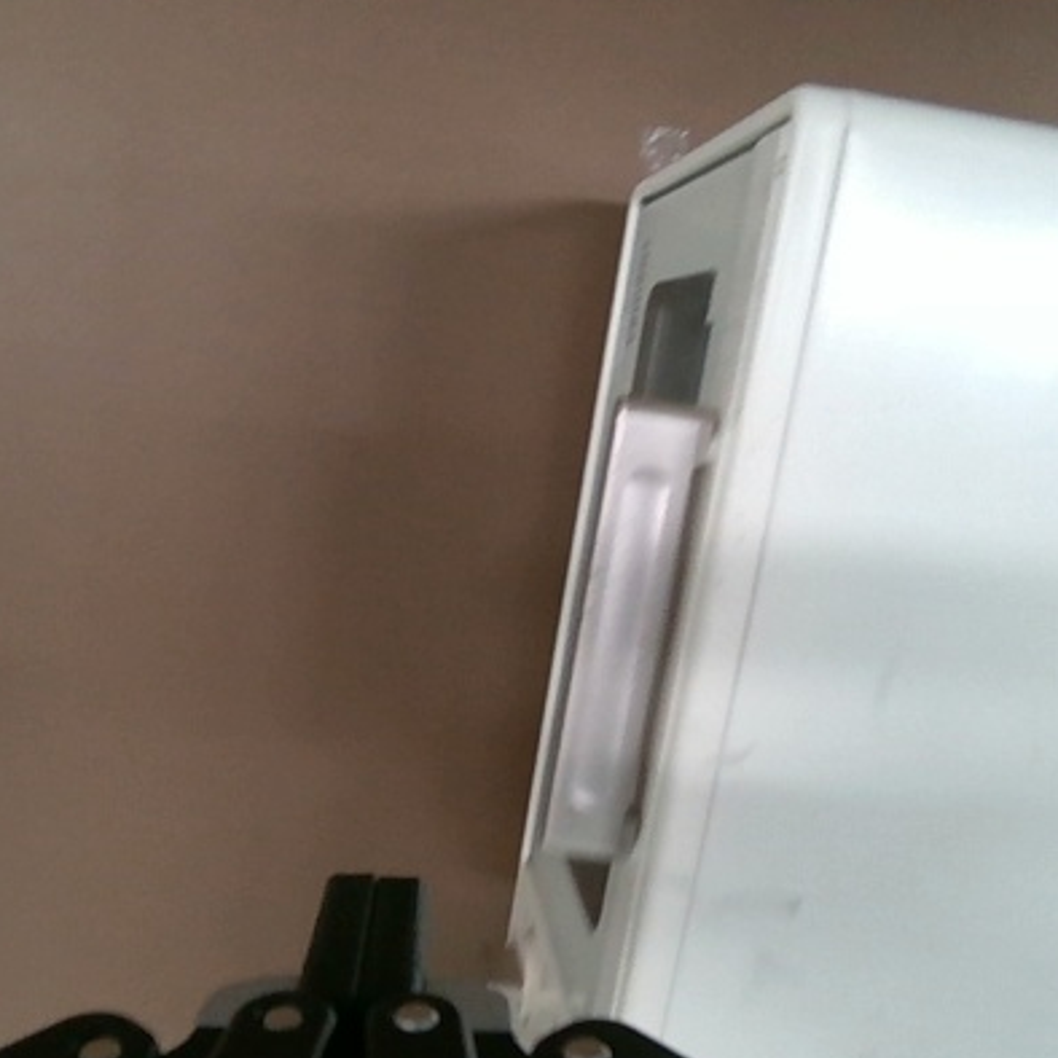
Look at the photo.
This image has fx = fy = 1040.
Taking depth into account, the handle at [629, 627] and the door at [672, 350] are 10.1 cm apart.
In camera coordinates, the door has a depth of 33.6 cm.
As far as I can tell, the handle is 28.9 cm from the camera.
